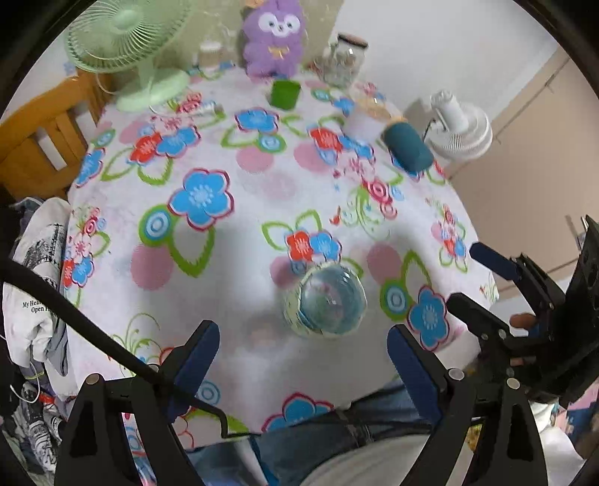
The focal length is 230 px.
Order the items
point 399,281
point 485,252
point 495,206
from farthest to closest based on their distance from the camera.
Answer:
point 495,206
point 399,281
point 485,252

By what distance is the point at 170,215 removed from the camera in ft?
0.804

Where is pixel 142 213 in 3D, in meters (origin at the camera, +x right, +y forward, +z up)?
(-0.201, 0.236, 0.060)

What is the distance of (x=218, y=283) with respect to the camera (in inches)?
9.26

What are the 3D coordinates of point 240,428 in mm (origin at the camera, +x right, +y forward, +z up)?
(-64, 185, -173)

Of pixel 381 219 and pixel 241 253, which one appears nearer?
pixel 241 253

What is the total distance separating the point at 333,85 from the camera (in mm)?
434

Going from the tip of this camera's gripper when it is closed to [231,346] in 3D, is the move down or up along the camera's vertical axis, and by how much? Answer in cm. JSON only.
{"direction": "down", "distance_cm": 5.3}

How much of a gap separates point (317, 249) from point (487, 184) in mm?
1309

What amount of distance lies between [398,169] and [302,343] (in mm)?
340

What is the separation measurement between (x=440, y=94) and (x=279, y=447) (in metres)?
1.081

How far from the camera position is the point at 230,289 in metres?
0.236

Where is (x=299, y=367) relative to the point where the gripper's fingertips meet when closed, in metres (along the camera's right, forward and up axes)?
(-0.002, 0.094, -0.078)

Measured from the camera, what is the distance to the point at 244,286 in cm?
24.1

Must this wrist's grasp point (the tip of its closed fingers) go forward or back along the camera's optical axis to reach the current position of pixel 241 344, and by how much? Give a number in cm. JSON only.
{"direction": "forward", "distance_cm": 8.9}

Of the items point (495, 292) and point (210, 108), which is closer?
point (210, 108)

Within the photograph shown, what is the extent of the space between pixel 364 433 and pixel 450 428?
0.406m

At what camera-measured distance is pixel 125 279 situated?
20.7 cm

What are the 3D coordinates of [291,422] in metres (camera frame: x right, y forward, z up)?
(-0.011, 0.199, -0.170)

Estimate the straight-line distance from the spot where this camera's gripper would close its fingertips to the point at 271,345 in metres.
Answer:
0.114

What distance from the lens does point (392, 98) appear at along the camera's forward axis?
2.160 feet

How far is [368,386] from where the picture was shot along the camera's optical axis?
23.3cm

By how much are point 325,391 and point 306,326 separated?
100 millimetres

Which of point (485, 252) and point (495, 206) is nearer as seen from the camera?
point (485, 252)

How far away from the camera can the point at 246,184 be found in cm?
28.3

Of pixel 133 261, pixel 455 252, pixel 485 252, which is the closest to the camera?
pixel 485 252

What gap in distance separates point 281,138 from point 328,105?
169 millimetres
